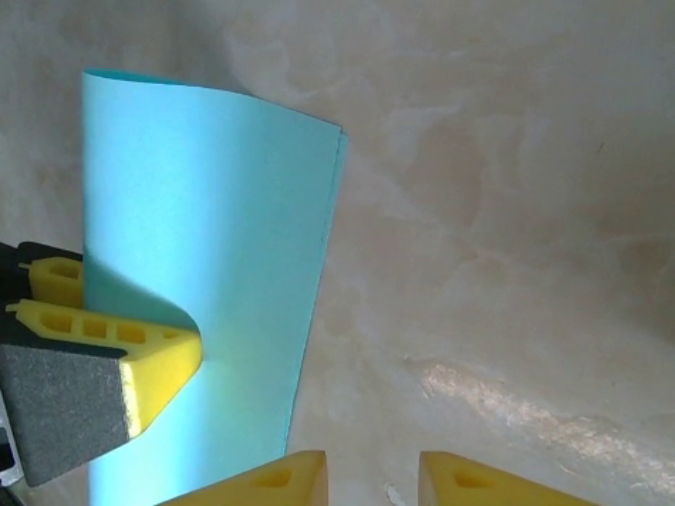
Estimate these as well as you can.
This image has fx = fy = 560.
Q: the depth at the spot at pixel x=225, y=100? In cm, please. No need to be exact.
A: Roughly 17 centimetres.
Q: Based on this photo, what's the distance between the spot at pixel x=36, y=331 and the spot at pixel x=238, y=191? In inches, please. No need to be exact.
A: That's roughly 3 inches.
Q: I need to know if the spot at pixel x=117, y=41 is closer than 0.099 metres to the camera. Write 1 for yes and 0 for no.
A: 0
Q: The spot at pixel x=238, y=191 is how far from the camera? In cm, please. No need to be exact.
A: It's 18 centimetres away.
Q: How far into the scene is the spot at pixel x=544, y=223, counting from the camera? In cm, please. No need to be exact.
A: 12 centimetres from the camera.
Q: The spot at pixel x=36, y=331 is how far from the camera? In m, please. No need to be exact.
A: Looks like 0.18 metres.
